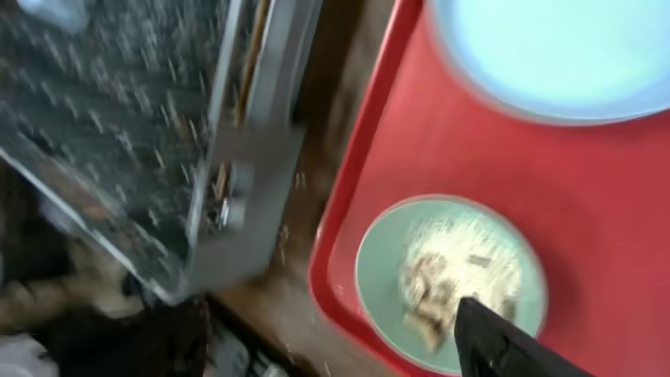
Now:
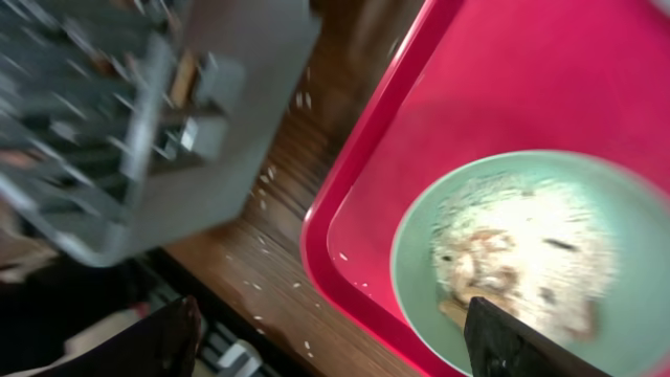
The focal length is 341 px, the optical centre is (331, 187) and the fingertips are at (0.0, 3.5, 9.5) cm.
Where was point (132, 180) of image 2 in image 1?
[190, 244]
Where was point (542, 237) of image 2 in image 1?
[465, 256]
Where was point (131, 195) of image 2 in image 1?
[190, 253]
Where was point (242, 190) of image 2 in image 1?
[266, 247]
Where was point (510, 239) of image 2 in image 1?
[445, 258]
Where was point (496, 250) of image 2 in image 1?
[437, 268]
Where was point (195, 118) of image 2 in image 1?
[227, 199]
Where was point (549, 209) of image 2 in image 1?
[465, 236]
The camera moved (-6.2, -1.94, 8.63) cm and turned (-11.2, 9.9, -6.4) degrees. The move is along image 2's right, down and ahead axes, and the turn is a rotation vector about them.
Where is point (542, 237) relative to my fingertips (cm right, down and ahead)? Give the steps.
In image 1: (465, 256)
Lens distortion: small
Corrected for the turn = (465, 256) rotated by (11.2, -9.9, 6.4) degrees = (394, 197)
Disparity in x = 394 - 542 = -148 px
Pixels from centre = 394 - 331 = 63 px
Depth = (focal length × move right - pixels from centre × move ahead) / disparity = (341 × (-6.2) - 63 × 8.63) / (-148) = (-2114.2 - 543.69) / (-148) = -2657.89 / (-148) = 18.0 cm
Right of the camera = (x - centre x) × depth / focal length = (542 - 331) × 18.0 / 341 = 11.1 cm
Down from the camera = (y - centre y) × depth / focal length = (237 - 187) × 18.0 / 341 = 2.6 cm
From the fingertips = (right, down, depth) - fingertips = (11.1, 2.6, 18.0) - (0.0, 3.5, 9.5) = (11.1, -0.9, 8.5) cm
Would the fingertips close on that exact spot? no
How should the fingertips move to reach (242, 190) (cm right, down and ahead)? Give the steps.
In image 1: (266, 247)
Lens distortion: small
Corrected for the turn = (266, 247) rotated by (11.2, -9.9, 6.4) degrees = (201, 170)
Disparity in x = 201 - 242 = -41 px
Pixels from centre = 201 - 331 = -130 px
Depth = (focal length × move right - pixels from centre × move ahead) / disparity = (341 × (-6.2) - (-130) × 8.63) / (-41) = (-2114.2 - (-1121.9)) / (-41) = -992.3 / (-41) = 24.2 cm
Right of the camera = (x - centre x) × depth / focal length = (242 - 331) × 24.2 / 341 = -6.3 cm
Down from the camera = (y - centre y) × depth / focal length = (190 - 187) × 24.2 / 341 = 0.2 cm
From the fingertips = (right, down, depth) - fingertips = (-6.3, 0.2, 24.2) - (0.0, 3.5, 9.5) = (-6.3, -3.3, 14.7) cm
Would the fingertips close on that exact spot? no
